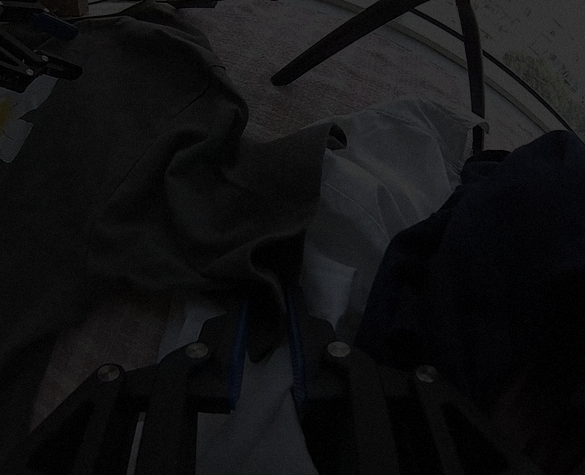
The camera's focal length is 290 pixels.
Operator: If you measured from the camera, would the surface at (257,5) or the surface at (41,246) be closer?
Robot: the surface at (41,246)
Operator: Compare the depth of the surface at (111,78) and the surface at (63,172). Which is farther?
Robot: the surface at (111,78)
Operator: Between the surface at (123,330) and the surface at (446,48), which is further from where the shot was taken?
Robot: the surface at (446,48)
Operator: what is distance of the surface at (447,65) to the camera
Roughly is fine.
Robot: 29 cm
